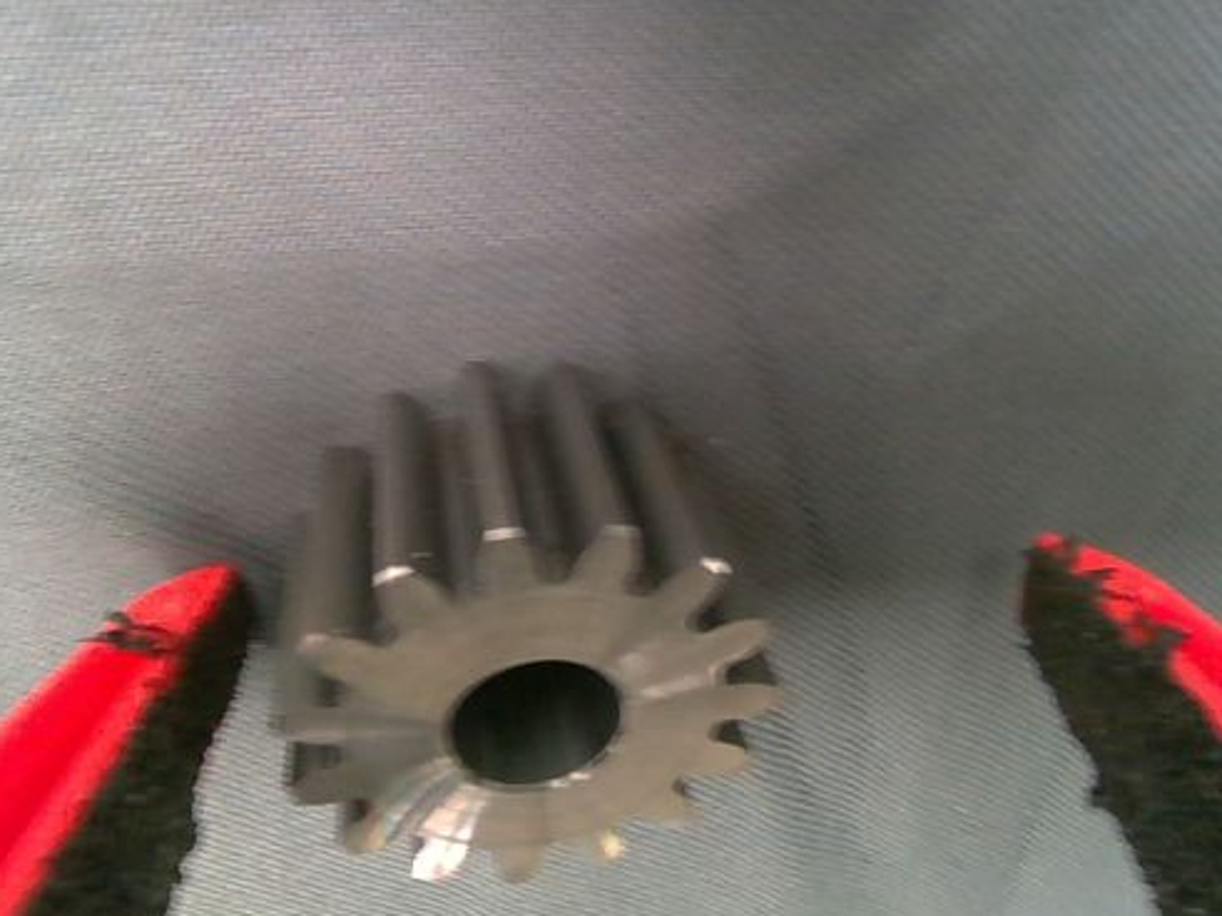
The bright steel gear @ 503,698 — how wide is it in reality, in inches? 1.5
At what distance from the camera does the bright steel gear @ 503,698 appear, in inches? 3.5
